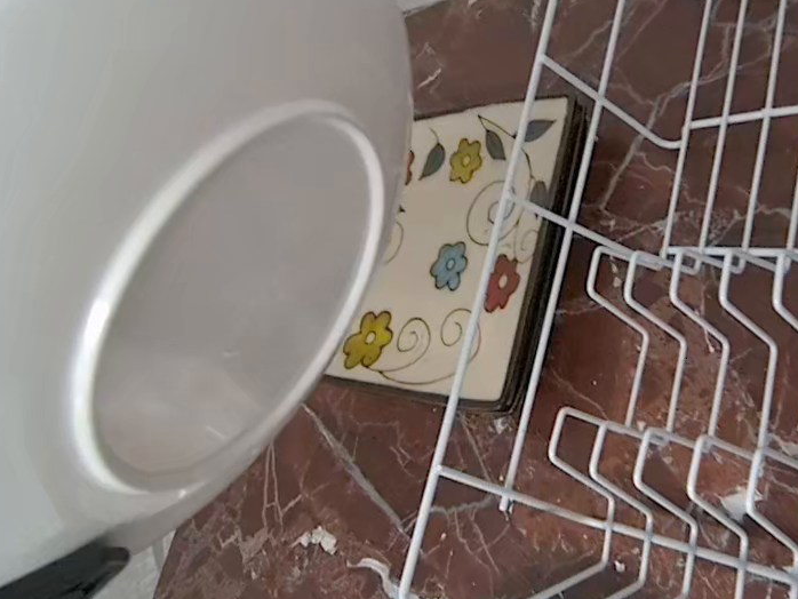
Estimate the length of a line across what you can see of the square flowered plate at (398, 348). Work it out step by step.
Actual span ≈ 20.7 cm
Edges: (422, 394), (498, 104)
Apparent span = √((498 − 422)² + (394 − 104)²) = 300 px
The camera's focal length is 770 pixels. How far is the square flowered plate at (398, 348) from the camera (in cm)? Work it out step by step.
Depth = focal length × actual span / apparent span = 770 × 20.7 / 300 = 53.1 cm
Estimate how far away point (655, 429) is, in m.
0.443
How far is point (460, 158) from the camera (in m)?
0.600
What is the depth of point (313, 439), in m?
0.649
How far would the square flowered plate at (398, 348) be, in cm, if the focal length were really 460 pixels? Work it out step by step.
Depth = focal length × actual span / apparent span = 460 × 20.7 / 300 = 31.7 cm
